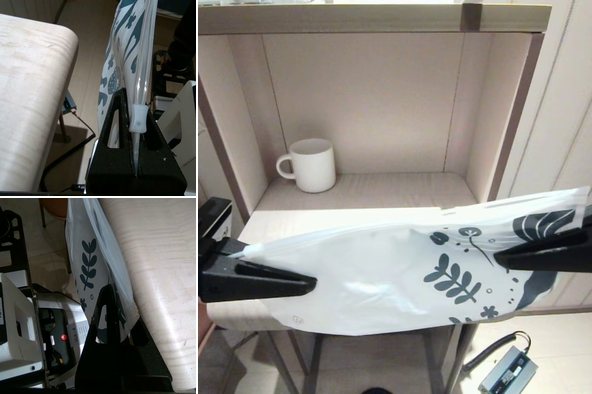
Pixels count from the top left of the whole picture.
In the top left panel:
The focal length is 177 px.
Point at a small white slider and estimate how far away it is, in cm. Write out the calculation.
Position in the image: (138, 122)
Endpoints: (137, 132), (140, 104)
Size in pixels = √((140 - 137)² + (132 - 104)²) = 28 px
Actual size ≈ 1.5 cm
Distance from the camera = focal length · actual size / size in pixels = 177 · 1.5 / 28 = 9.5 cm
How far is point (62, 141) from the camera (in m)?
0.996
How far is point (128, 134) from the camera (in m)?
0.093
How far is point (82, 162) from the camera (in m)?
0.963
